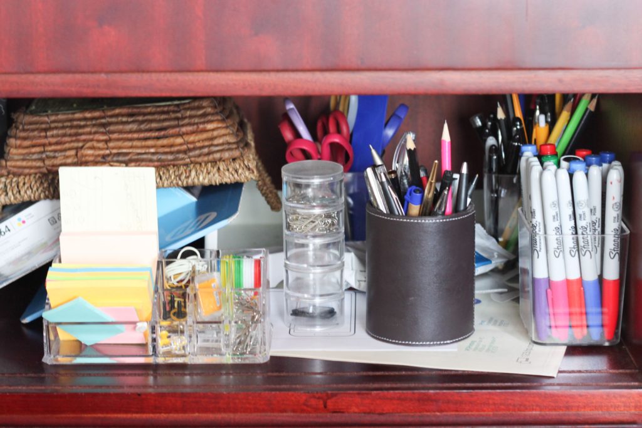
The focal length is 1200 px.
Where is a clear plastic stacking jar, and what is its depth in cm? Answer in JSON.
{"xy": [313, 244], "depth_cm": 94.9}
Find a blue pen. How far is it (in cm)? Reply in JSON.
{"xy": [587, 250], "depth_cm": 90.7}
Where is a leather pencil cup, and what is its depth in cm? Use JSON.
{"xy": [420, 277], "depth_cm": 90.0}
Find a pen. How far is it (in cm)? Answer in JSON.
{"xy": [538, 257], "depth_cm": 91.1}
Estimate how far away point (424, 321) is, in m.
0.911
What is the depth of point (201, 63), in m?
0.835
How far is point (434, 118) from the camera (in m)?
1.153
